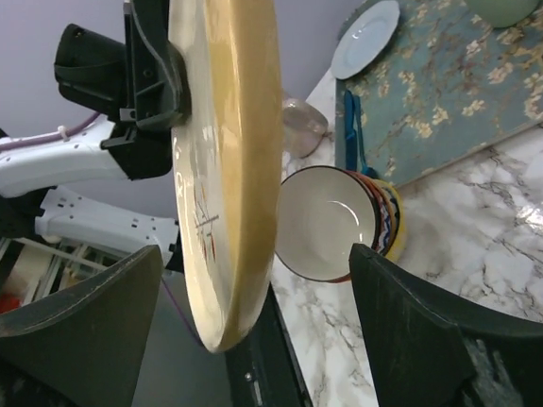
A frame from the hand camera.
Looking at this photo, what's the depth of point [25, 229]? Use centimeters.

50.0

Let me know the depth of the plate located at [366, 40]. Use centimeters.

63.3

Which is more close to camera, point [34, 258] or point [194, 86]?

point [194, 86]

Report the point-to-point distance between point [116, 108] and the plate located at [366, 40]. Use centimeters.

46.1

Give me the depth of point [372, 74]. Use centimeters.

59.8

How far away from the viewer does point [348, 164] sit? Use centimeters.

54.3

